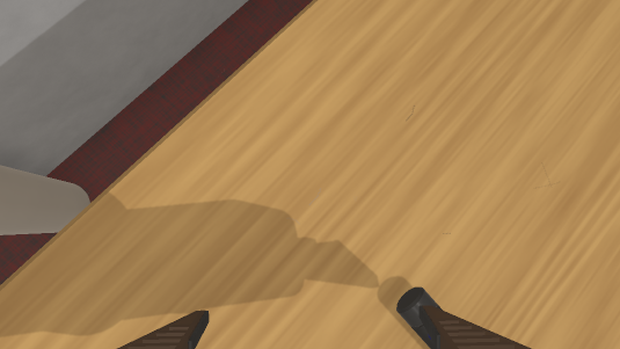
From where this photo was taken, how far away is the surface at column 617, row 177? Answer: 20.4 centimeters
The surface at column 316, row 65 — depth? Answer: 18.4 centimeters
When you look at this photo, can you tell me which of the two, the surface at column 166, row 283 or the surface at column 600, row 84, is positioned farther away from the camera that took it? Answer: The surface at column 600, row 84
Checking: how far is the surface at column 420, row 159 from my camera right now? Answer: 18.7 centimeters
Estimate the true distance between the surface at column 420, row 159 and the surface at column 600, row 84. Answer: 10.6 centimeters
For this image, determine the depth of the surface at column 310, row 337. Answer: 17.0 centimeters
